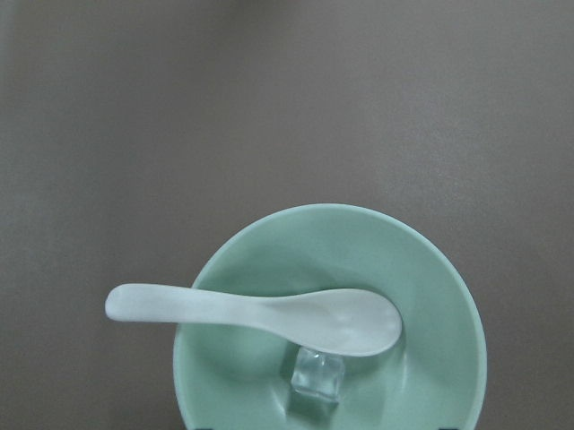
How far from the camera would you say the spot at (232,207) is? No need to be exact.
Approx. 29 centimetres.
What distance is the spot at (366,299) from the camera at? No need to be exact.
Approx. 21 centimetres.
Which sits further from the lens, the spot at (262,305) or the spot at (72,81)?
The spot at (72,81).
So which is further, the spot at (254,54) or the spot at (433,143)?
The spot at (254,54).
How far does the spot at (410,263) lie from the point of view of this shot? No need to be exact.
Approx. 20 centimetres.
